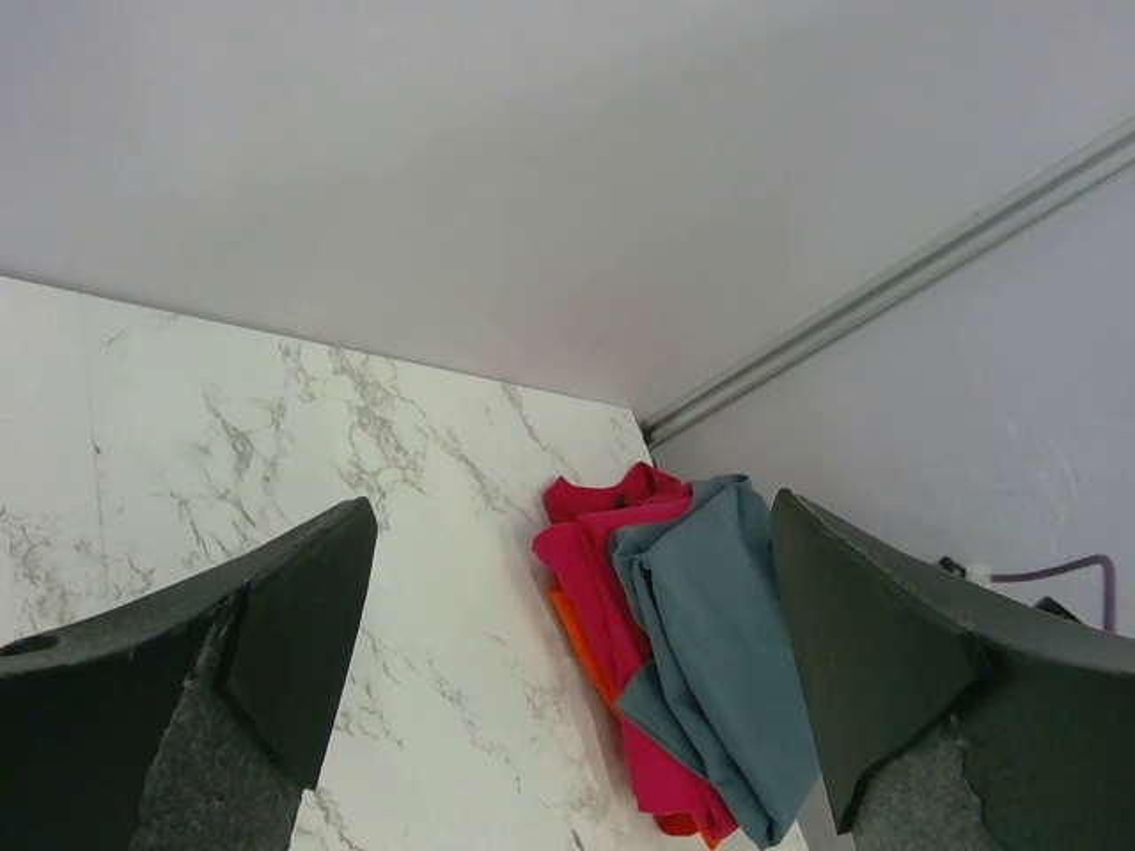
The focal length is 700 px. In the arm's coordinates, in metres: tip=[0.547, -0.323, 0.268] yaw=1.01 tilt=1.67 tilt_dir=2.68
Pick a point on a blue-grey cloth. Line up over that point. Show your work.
Blue-grey cloth: pixel (719, 699)
Spot straight below the gripper: (118, 808)
Offset right in the image ≈ 0.269 m
Offset up in the image ≈ 0.103 m
Image right, in the arm's axes = (cos(yaw), sin(yaw)) = (cos(1.01), sin(1.01)) = (0.532, 0.847)
Image up, in the arm's axes = (-sin(yaw), cos(yaw)) = (-0.847, 0.532)
Move = offset right * image right + offset up * image up = 0.269 * (0.532, 0.847) + 0.103 * (-0.847, 0.532) = (0.056, 0.283) m
New position = tip + move = (0.547, -0.323) + (0.056, 0.283) = (0.603, -0.040) m
Length of the move = sqrt(0.056^2 + 0.283^2) = 0.288 m
Lined up before the move (within 0.02 m)? 0.288 >= 0.02, so no
